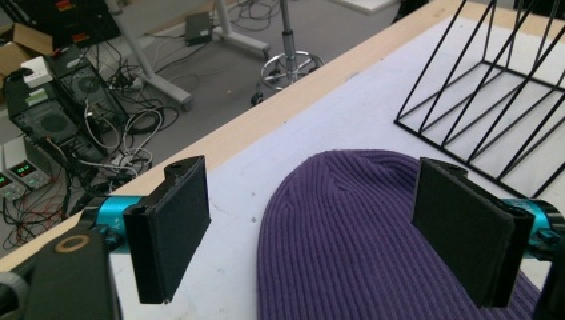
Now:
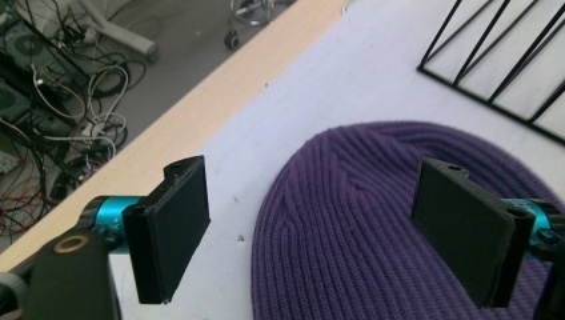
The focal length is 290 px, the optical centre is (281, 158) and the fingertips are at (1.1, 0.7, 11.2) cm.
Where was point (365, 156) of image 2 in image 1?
[348, 170]
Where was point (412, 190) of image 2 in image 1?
[378, 194]
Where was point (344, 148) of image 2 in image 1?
[334, 163]
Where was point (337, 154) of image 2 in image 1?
[329, 166]
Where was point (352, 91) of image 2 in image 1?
[346, 131]
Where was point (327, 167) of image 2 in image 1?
[321, 173]
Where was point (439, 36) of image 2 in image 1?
[407, 102]
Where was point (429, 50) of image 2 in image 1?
[403, 110]
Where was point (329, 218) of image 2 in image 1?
[319, 205]
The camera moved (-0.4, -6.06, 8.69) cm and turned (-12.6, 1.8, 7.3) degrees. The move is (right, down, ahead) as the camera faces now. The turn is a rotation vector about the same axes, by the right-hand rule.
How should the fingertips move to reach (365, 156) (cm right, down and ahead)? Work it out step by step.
In image 1: (348, 170)
Lens distortion: small
Corrected for the turn = (348, 170) rotated by (12.6, -1.8, -7.3) degrees = (336, 98)
Shift in y = 98 - 156 = -58 px
Pixels from centre = 98 - 158 = -60 px
Depth = (focal length * move down - pixels from centre * move ahead) / shift = (290 * (-6.06) - (-60) * 8.69) / (-58) = (-1757.4 - (-521.4)) / (-58) = -1236 / (-58) = 21.3 cm
Right of the camera = (x - centre x) * depth / focal length = (365 - 281) * 21.3 / 290 = 6.2 cm
Down from the camera = (y - centre y) * depth / focal length = (156 - 158) * 21.3 / 290 = -0.1 cm
From the fingertips = (right, down, depth) - fingertips = (6.2, -0.1, 21.3) - (1.1, 0.7, 11.2) = (5.1, -0.8, 10.1) cm
Between the fingers? no
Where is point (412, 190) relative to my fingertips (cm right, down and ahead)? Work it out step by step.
In image 1: (378, 194)
Lens distortion: small
Corrected for the turn = (378, 194) rotated by (12.6, -1.8, -7.3) degrees = (368, 118)
Shift in y = 118 - 190 = -72 px
Pixels from centre = 118 - 158 = -40 px
Depth = (focal length * move down - pixels from centre * move ahead) / shift = (290 * (-6.06) - (-40) * 8.69) / (-72) = (-1757.4 - (-347.6)) / (-72) = -1409.8 / (-72) = 19.6 cm
Right of the camera = (x - centre x) * depth / focal length = (412 - 281) * 19.6 / 290 = 8.9 cm
Down from the camera = (y - centre y) * depth / focal length = (190 - 158) * 19.6 / 290 = 2.2 cm
From the fingertips = (right, down, depth) - fingertips = (8.9, 2.2, 19.6) - (1.1, 0.7, 11.2) = (7.8, 1.5, 8.4) cm
Between the fingers? no
